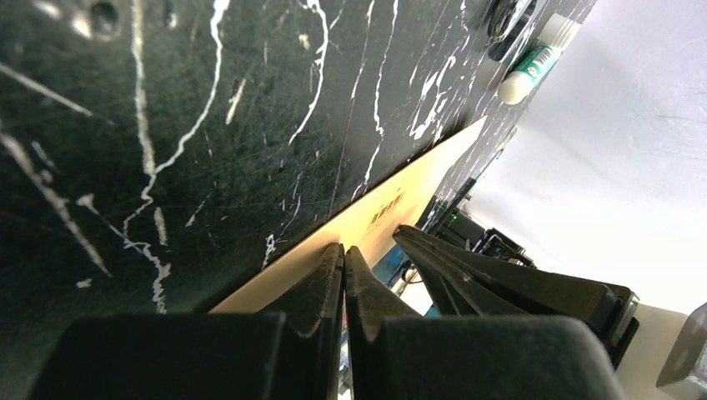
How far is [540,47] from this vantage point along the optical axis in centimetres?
27.0

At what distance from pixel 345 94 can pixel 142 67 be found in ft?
0.16

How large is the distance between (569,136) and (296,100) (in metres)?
0.74

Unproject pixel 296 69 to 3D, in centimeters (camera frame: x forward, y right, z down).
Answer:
(6.4, -0.9, -2.4)

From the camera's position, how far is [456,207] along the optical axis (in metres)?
0.59

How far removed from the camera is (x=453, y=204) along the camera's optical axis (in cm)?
57.8

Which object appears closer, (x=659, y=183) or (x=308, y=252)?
(x=308, y=252)

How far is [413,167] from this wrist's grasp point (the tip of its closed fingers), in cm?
5.7

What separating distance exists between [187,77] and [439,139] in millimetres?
170

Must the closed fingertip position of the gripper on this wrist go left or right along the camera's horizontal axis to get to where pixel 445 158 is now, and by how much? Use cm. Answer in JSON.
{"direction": "right", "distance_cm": 6.7}

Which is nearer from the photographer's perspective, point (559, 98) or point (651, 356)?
point (651, 356)

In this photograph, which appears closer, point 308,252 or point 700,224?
point 308,252

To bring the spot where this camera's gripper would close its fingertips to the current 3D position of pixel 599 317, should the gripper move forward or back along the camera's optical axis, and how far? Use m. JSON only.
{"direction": "forward", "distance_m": 0.025}

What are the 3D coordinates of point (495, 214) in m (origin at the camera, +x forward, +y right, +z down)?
(0.887, 0.367, 0.027)

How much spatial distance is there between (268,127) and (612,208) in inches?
32.26

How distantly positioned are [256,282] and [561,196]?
796 millimetres

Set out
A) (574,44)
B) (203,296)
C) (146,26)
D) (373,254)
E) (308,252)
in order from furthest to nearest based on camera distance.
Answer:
(574,44)
(373,254)
(308,252)
(203,296)
(146,26)

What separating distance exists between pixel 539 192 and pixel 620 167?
0.16 m

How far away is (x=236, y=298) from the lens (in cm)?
10.1

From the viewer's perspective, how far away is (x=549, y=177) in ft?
2.42

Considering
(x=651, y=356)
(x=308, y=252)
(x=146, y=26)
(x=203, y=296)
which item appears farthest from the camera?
(x=651, y=356)

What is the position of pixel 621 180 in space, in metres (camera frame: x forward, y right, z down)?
(0.652, 0.503, -0.042)

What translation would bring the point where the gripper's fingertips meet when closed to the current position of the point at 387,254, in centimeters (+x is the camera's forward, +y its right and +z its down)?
(15.3, 3.6, 2.5)

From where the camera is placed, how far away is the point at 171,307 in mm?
78

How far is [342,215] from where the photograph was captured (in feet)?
0.44

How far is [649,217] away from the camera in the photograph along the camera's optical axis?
2.149 feet

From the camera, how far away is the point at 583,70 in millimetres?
591
